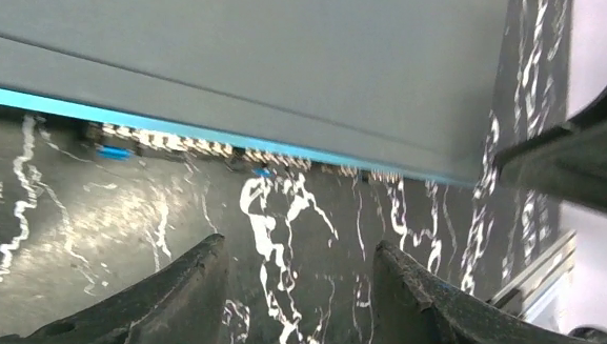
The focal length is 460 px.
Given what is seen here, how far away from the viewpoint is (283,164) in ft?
0.922

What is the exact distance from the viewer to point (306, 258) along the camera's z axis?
30.4 cm

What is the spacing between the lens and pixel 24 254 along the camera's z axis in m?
0.187

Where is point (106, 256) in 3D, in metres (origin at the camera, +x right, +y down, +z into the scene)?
(-0.092, 0.039, 0.211)

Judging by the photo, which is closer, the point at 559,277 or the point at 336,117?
the point at 336,117

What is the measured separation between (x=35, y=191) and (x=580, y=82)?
67.1 cm

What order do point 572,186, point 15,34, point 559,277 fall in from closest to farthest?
point 15,34 → point 572,186 → point 559,277

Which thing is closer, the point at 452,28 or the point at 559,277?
the point at 452,28

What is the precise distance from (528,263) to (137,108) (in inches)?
22.69

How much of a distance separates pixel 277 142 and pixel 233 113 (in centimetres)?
2.9

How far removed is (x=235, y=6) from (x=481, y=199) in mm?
364

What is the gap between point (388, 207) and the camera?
0.362m

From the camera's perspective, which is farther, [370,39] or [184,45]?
[370,39]

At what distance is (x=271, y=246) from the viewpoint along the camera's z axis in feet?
0.924

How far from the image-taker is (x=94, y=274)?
0.683 feet

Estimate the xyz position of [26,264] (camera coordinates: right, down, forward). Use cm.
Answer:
(-11.6, 3.9, 18.8)

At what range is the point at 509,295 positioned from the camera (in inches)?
22.12

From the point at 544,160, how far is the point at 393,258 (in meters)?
0.225

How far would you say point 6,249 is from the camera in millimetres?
183

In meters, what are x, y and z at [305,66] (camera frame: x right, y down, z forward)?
(0.001, -0.051, 0.226)

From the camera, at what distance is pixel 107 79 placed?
0.532 ft

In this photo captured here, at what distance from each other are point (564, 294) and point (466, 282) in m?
0.359

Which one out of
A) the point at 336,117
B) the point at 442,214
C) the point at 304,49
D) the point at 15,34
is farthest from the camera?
the point at 442,214
